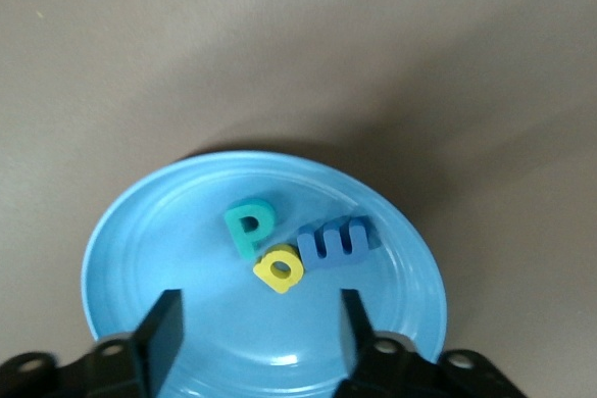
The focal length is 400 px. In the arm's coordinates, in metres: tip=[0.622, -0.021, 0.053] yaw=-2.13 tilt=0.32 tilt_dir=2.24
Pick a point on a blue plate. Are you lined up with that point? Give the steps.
Blue plate: pixel (159, 244)
Spot straight below the gripper: (277, 235)
Offset right in the image ≈ -0.067 m
Offset up in the image ≈ -0.008 m
Image right, in the arm's axes = (cos(yaw), sin(yaw)) = (cos(-2.13), sin(-2.13)) = (-0.531, -0.848)
Image up, in the arm's axes = (-sin(yaw), cos(yaw)) = (0.848, -0.531)
Move = offset right × image right + offset up × image up = -0.067 × (-0.531, -0.848) + (-0.008) × (0.848, -0.531) = (0.029, 0.061) m
Goal = tip + move = (0.622, -0.021) + (0.029, 0.061) = (0.651, 0.040) m
Distance to move = √(0.029² + 0.061²) = 0.068 m
Lined up (within 0.02 m)? 0.068 ≥ 0.02, so no
